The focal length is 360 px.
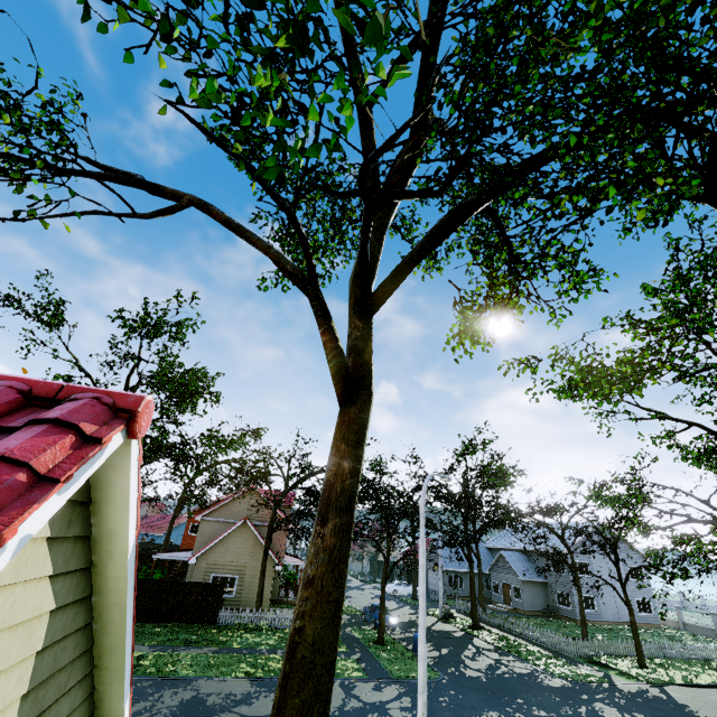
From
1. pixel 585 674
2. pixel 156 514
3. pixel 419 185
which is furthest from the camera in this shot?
pixel 156 514

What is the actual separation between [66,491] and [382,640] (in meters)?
27.1

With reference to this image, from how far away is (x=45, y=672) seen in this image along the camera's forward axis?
9.06ft

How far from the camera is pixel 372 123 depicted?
39.8 feet

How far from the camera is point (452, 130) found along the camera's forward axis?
6.92 meters

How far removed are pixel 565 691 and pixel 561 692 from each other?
0.35m

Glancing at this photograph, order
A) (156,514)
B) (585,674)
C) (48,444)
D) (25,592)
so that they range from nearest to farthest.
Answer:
(48,444) < (25,592) < (585,674) < (156,514)

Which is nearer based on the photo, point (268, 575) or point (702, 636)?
point (268, 575)

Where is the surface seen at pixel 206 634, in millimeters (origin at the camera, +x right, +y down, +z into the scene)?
(-8932, 16249, 21094)

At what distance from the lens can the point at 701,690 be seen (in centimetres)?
2003

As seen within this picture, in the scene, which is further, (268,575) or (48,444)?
(268,575)

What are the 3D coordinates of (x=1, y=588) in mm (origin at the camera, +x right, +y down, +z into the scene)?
(-2103, 1357, 2113)

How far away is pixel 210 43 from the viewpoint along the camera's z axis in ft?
13.2

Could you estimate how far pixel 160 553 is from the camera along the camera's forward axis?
3117 cm

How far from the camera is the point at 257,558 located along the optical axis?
28516mm

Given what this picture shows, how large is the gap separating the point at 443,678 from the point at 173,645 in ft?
46.8

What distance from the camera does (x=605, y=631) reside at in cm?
3278

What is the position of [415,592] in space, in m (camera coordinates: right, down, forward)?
(6.66, 27.49, 42.19)

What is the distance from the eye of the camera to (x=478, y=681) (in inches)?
720

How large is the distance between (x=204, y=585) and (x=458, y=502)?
23297mm

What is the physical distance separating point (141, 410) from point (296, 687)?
6.51 metres

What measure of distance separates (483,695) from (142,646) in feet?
56.0

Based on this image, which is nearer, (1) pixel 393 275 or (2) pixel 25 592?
(2) pixel 25 592
